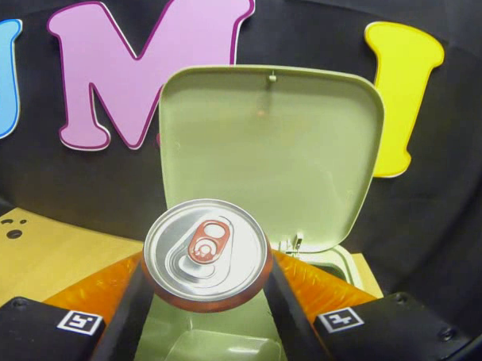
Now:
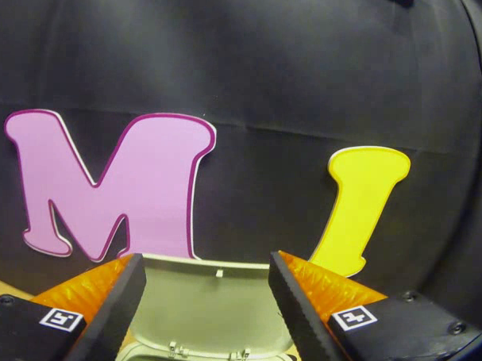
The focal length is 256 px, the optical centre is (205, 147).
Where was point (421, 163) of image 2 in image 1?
[454, 56]
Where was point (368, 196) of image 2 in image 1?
[407, 71]
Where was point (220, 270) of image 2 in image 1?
[274, 72]
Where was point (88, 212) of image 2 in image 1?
[130, 87]
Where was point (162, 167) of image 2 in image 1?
[205, 35]
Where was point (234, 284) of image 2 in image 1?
[286, 93]
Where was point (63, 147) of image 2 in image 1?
[107, 28]
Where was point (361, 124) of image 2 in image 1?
[388, 7]
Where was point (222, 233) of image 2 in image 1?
hidden
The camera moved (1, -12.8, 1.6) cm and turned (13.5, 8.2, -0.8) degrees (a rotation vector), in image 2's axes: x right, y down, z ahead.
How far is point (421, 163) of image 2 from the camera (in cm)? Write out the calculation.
Same point in image 1: (454, 56)
Lens distortion: too large to triangulate
Estimated depth: about 32.5 cm
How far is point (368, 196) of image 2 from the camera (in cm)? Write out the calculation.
Same point in image 1: (407, 71)
Lens distortion: too large to triangulate
Estimated depth: about 33.3 cm
